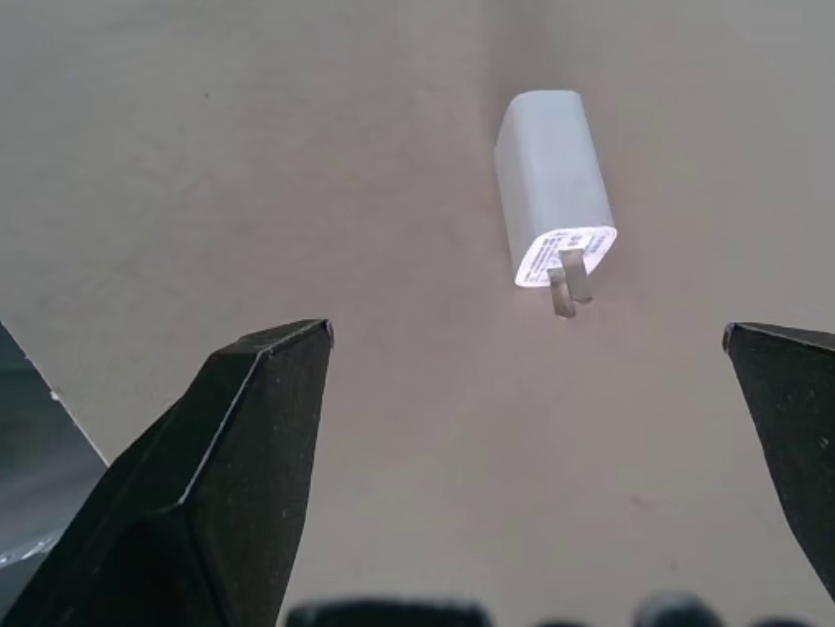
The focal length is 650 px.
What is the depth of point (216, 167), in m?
0.206
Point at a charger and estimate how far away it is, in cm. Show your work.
Location: (553, 208)
Edges: (537, 91), (575, 312)
Apparent span = √((575 − 537)² + (312 − 91)²) = 224 px
True span ≈ 6.9 cm
Distance = focal length × true span / apparent span = 650 × 6.9 / 224 = 20.0 cm
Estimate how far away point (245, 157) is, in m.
0.210
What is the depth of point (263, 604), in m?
0.071
